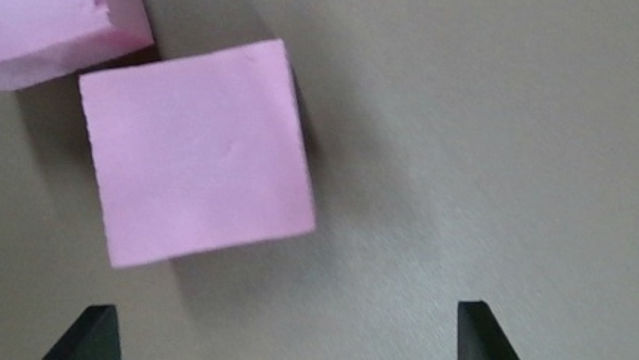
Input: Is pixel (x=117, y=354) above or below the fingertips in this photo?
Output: below
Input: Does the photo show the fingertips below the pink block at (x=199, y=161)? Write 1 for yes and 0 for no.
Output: 1
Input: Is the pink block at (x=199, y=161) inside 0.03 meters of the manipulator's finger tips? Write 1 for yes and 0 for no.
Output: 0
